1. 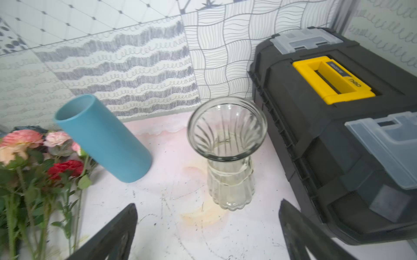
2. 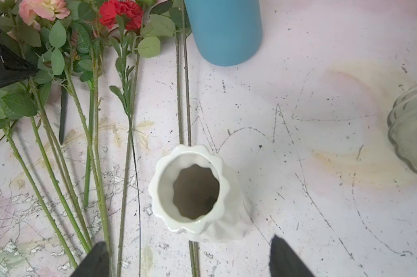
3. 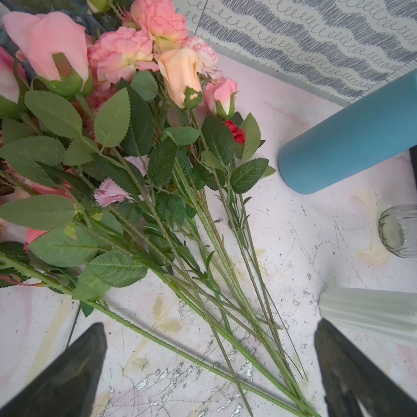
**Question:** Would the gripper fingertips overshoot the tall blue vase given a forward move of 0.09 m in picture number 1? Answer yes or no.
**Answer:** No

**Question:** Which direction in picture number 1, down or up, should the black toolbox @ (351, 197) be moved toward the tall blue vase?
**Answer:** Up

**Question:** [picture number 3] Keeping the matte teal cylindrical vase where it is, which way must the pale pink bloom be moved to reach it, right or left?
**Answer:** Right

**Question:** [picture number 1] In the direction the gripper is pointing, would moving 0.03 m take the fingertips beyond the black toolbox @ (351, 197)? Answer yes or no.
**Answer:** No

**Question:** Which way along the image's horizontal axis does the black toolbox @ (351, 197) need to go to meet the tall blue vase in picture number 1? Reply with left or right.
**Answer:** Left

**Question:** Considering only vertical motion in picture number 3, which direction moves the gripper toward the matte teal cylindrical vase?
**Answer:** Up

